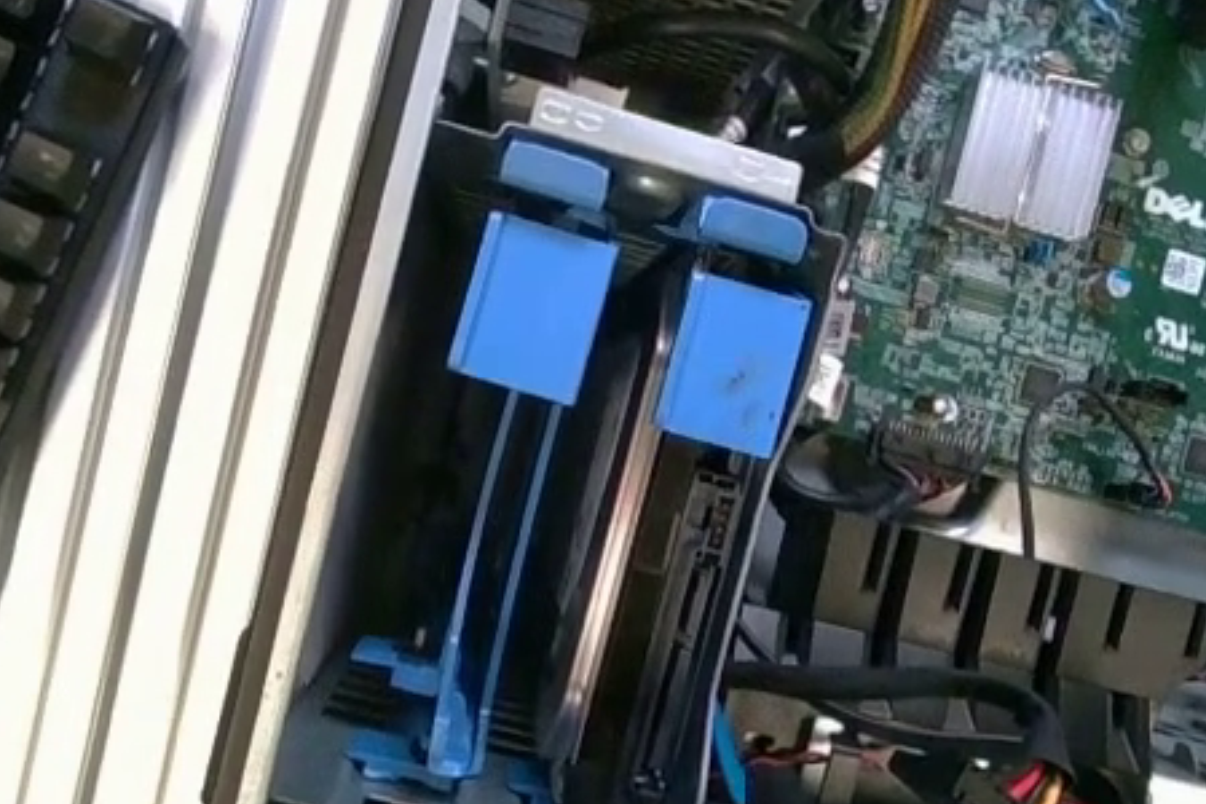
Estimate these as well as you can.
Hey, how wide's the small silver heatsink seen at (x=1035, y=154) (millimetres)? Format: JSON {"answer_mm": 43}
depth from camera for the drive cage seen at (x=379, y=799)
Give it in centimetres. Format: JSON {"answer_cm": 18.7}
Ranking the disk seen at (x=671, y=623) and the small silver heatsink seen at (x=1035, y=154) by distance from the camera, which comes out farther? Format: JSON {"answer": "small silver heatsink"}
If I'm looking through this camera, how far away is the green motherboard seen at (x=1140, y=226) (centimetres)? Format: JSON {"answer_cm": 32.1}
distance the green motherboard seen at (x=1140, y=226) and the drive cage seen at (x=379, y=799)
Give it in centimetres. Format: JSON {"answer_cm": 27.8}
